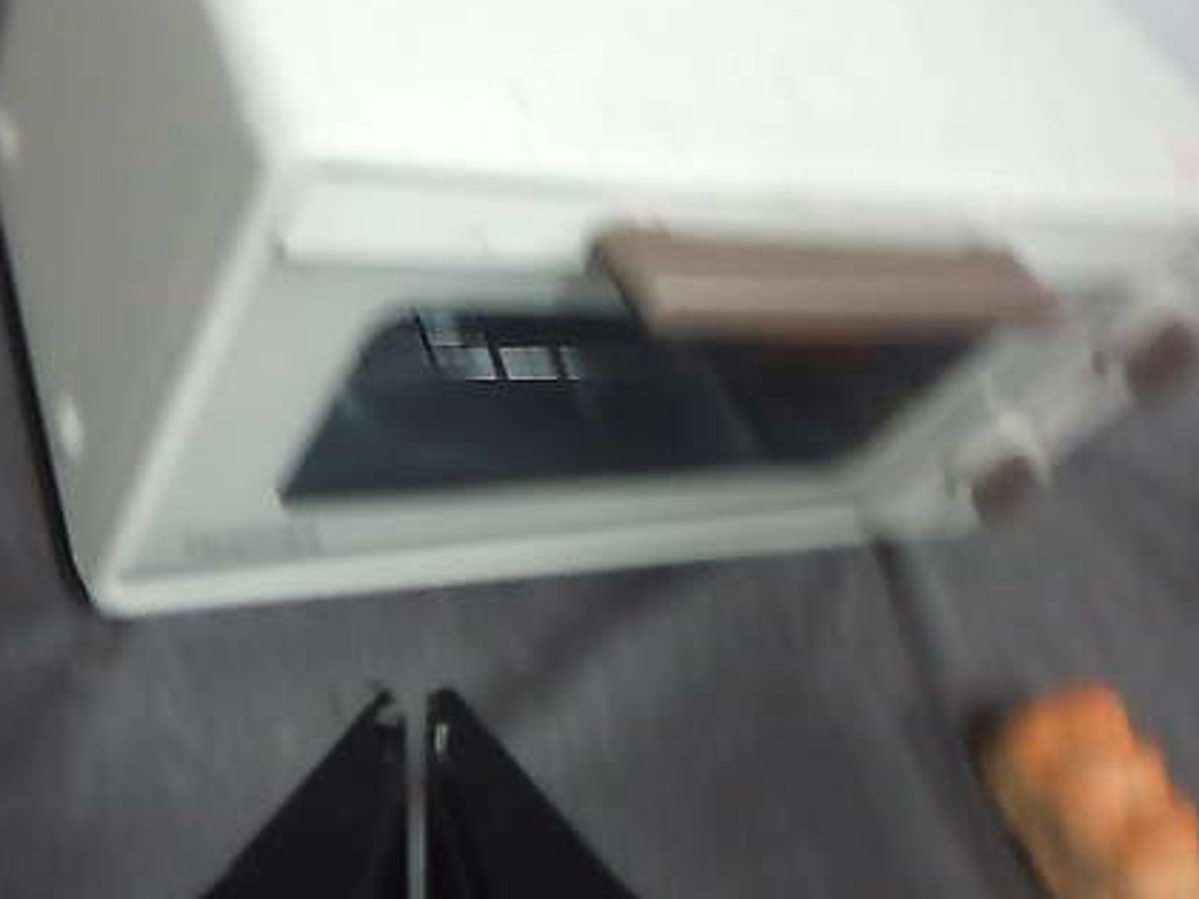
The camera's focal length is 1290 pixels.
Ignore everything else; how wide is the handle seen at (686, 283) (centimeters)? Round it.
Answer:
~2 centimeters
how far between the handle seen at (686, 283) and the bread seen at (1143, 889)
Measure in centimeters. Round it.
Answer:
~31 centimeters
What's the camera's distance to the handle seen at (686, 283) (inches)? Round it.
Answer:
~11 inches
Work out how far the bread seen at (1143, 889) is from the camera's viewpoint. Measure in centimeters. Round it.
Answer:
~44 centimeters
